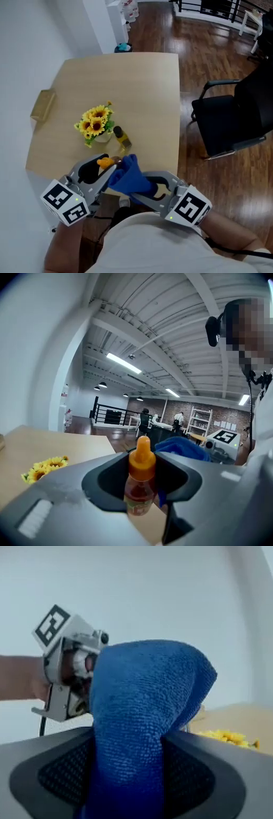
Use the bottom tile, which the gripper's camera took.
1. Say the depth of the bunched blue cloth at column 142, row 742.
A: 8.7 cm
B: 22.9 cm
C: 14.1 cm
A
2. Could you estimate how far pixel column 16, row 617 is from the camera?
A: 52.3 cm
B: 75.6 cm
C: 36.1 cm
B
3. the depth at pixel column 116, row 783?
A: 15.6 cm
B: 5.1 cm
C: 27.3 cm
D: 8.9 cm
D
4. What's the z-distance of pixel column 17, row 607 from the camera?
A: 115.5 cm
B: 48.7 cm
C: 75.0 cm
C
5. Not the pixel distance, the real one: how far is the bunched blue cloth at column 142, row 742 from pixel column 256, row 549?
A: 165.3 cm
B: 241.8 cm
A
6. Can you tell how far pixel column 256, row 549 is from the camera?
A: 82.6 cm
B: 24.2 cm
C: 54.9 cm
D: 36.5 cm
A
7. How far off is pixel column 253, row 617 from whoever took this picture?
A: 218.5 cm
B: 441.8 cm
C: 108.1 cm
D: 892.9 cm
C
8. What's the 3D distance pixel column 16, row 617 to pixel column 116, row 783?
A: 171.6 cm
B: 108.1 cm
B
